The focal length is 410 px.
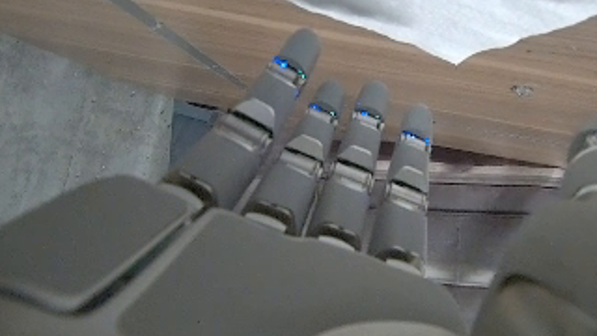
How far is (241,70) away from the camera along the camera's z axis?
408 mm

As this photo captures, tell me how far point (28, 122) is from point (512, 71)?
53.4 cm

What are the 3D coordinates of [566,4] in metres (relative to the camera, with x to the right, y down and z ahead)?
(0.103, -0.058, 0.138)

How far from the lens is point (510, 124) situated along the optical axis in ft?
1.286

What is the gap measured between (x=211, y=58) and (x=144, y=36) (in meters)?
0.052

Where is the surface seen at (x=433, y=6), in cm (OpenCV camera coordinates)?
(5.9, -6.6, 17.0)

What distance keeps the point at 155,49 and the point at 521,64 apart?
0.321 m

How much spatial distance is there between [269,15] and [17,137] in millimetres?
415

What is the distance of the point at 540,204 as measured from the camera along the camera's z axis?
2.215 feet

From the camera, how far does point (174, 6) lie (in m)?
0.267

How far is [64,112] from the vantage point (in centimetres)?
60.1

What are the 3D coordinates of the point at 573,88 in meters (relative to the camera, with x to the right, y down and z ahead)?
(0.179, -0.047, 0.236)

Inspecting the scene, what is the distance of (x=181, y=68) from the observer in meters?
0.466

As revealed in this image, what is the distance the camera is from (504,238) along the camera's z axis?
68.3cm

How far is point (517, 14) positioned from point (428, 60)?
92 mm

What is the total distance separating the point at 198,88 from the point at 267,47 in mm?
307

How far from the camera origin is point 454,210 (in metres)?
0.727

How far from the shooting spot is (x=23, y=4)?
347 mm
